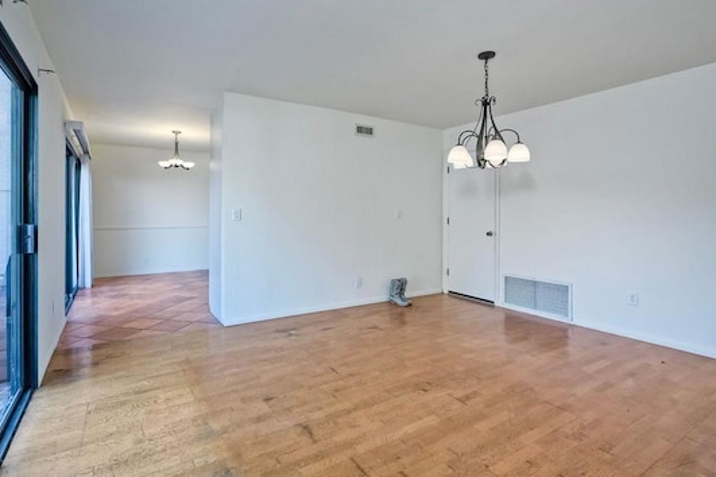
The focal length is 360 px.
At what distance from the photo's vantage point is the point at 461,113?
493cm

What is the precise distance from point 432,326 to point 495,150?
2166 millimetres

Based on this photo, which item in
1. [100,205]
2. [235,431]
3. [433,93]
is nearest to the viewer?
[235,431]

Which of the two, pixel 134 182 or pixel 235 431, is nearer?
pixel 235 431

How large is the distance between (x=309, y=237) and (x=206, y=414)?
259cm

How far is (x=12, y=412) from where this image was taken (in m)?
2.14

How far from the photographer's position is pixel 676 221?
3.73 m

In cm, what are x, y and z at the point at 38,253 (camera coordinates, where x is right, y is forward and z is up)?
(-240, 254, -11)

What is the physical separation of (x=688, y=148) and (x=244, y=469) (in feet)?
14.9

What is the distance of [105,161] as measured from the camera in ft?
22.5

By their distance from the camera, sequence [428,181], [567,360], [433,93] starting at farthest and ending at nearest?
[428,181]
[433,93]
[567,360]

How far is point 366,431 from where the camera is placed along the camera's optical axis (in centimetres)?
220

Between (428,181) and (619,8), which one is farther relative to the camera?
(428,181)

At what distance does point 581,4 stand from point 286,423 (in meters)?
3.24

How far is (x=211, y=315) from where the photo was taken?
4462 mm

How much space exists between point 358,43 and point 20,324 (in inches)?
127

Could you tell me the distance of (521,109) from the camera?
4.75 meters

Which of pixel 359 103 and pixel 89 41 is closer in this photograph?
pixel 89 41

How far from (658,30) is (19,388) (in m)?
5.22

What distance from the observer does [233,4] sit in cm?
224

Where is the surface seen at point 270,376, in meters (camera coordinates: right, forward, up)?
(-0.71, 2.87, -1.09)

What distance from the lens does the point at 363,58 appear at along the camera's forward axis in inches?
122

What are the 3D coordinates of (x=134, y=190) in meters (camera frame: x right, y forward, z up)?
(-4.67, 7.17, 1.00)
